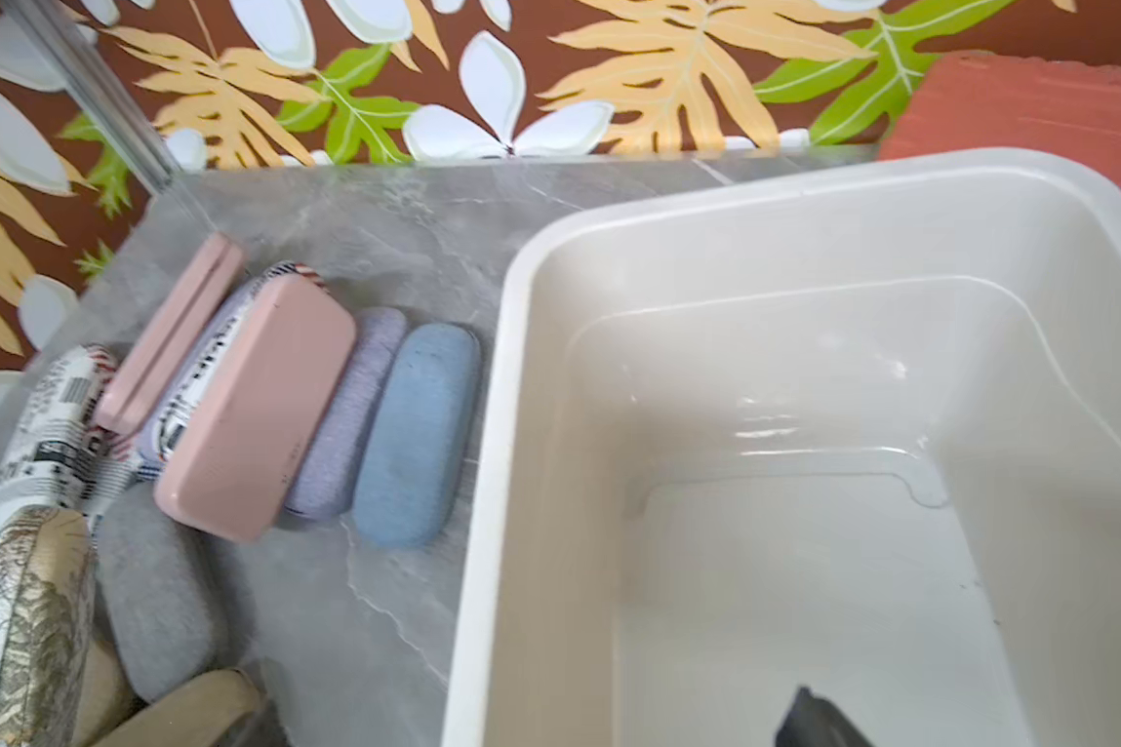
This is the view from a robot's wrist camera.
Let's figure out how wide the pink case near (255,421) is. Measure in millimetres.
roughly 72 mm
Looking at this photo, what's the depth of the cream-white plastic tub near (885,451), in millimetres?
roughly 370 mm
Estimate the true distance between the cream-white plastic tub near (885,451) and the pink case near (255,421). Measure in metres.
roughly 0.378 m
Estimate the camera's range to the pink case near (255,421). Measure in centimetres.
roughly 42.0 cm
